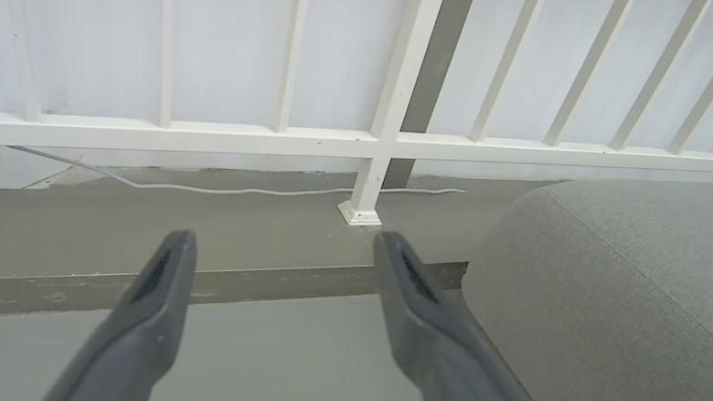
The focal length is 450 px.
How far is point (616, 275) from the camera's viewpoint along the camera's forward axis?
21.24 inches

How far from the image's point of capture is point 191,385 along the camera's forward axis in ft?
1.894

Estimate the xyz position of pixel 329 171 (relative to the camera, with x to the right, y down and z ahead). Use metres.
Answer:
(-0.064, -0.068, 1.055)

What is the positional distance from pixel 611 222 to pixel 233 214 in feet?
1.894

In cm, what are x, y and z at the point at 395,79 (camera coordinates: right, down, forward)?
(6.1, -20.1, 78.2)

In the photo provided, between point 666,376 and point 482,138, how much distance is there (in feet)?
1.756

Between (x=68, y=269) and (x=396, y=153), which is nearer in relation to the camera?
(x=68, y=269)

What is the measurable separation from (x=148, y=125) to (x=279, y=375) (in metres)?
0.431

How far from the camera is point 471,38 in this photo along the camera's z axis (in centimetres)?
101.5

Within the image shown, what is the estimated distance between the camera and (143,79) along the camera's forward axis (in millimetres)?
832

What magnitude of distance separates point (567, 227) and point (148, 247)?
23.58 inches

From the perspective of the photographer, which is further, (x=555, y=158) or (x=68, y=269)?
(x=555, y=158)

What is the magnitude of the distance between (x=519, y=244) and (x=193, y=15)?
679mm

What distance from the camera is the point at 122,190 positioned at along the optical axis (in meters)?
0.797

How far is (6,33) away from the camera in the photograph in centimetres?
63.8

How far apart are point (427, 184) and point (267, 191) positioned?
415 mm

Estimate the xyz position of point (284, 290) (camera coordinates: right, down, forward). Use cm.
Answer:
(-12.2, 15.3, 75.3)

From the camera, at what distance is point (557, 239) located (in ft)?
1.992

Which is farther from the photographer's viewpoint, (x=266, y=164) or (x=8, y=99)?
(x=266, y=164)

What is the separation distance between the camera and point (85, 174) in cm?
79.9

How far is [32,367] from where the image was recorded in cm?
52.3
